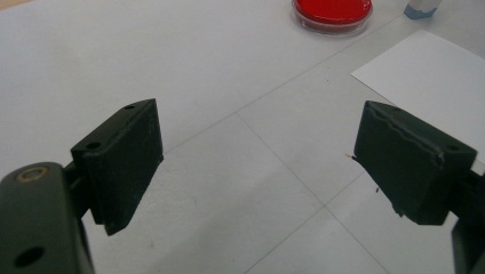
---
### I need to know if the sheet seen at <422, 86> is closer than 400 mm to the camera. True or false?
True

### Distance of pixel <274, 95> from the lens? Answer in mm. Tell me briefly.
I'd say 200 mm.

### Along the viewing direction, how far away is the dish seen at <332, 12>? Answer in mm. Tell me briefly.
241 mm from the camera.

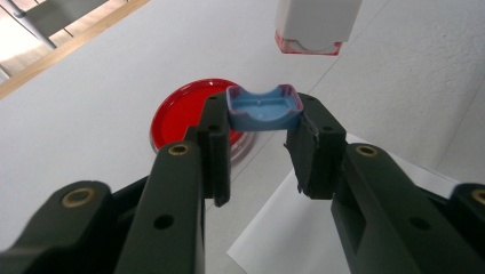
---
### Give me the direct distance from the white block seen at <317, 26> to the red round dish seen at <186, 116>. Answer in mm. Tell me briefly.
Straight line: 125 mm.

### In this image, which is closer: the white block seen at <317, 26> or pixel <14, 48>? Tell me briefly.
Closer: the white block seen at <317, 26>

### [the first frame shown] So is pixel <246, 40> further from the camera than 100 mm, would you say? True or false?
True

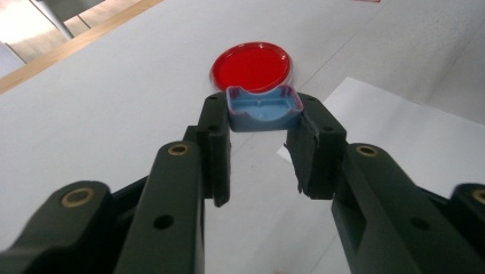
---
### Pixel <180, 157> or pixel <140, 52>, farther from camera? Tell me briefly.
That's pixel <140, 52>.

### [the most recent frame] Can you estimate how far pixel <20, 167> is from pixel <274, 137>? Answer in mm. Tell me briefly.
Around 231 mm.

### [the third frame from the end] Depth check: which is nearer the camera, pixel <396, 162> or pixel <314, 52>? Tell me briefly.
It looks like pixel <396, 162> is nearer.

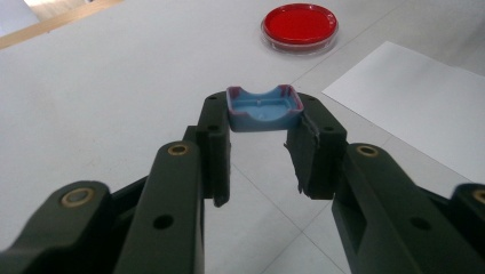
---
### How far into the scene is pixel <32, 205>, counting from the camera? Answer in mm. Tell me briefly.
About 170 mm.

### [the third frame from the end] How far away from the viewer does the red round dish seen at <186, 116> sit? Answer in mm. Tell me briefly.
About 186 mm.

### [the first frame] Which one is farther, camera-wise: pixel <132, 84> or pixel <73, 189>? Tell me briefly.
Pixel <132, 84> is farther.

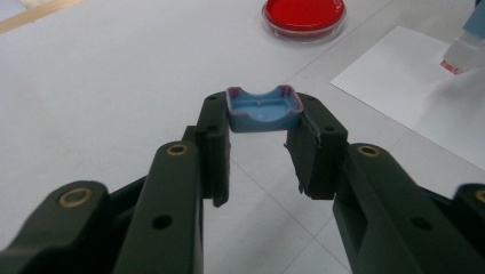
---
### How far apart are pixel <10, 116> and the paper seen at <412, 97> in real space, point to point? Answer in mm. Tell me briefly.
Around 320 mm.

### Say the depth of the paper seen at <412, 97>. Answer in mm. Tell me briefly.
Depth: 183 mm.

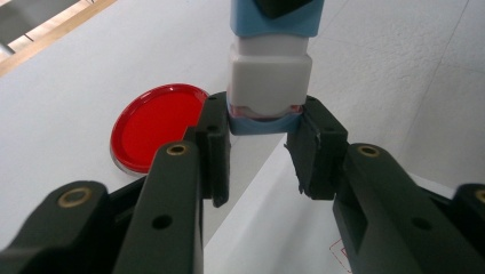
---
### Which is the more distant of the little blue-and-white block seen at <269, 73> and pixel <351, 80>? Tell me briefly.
Pixel <351, 80> is the more distant one.

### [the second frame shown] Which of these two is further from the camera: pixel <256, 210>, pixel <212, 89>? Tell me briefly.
Pixel <212, 89>, I'd say.

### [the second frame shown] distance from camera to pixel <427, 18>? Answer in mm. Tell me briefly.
Approximately 211 mm.

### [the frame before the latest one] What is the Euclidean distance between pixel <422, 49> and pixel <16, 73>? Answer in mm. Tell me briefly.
About 375 mm, straight-line.

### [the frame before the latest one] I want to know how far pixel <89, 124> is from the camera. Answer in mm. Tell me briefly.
Roughly 194 mm from the viewpoint.

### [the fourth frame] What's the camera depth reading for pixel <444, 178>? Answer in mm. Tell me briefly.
Depth: 159 mm.

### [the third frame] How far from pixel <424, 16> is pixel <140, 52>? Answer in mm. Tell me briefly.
Just about 328 mm.

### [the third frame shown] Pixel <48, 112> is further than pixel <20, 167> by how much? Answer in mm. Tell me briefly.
Around 43 mm deeper.

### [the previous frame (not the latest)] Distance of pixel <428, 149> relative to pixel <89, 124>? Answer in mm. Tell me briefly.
About 242 mm, straight-line.

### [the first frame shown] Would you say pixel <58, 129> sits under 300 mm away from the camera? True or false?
True

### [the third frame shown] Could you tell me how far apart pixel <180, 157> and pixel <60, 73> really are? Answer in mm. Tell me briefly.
Roughly 332 mm.

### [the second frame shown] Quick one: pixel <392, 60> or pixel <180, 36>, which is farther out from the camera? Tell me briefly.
pixel <180, 36>

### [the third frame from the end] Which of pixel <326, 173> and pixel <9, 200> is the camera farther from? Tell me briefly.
Pixel <9, 200> is the more distant one.

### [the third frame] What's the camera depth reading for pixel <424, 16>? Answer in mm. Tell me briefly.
Its depth is about 262 mm.

